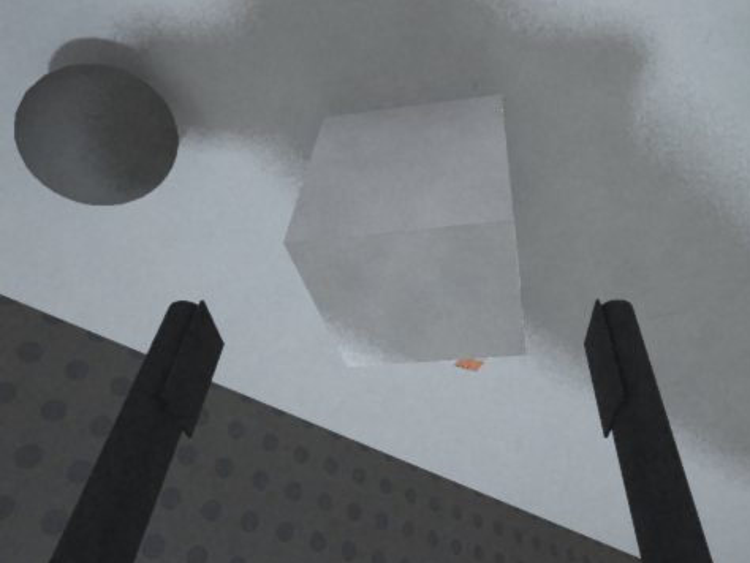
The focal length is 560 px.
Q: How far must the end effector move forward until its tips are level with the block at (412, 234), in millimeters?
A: 32mm
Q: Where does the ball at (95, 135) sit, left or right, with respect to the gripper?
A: left
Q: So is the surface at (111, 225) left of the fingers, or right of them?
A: left
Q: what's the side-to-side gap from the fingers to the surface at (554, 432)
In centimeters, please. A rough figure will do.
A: right: 8cm
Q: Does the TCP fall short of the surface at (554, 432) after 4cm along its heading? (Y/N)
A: Y
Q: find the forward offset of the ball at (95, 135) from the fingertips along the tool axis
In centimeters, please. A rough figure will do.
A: 6cm
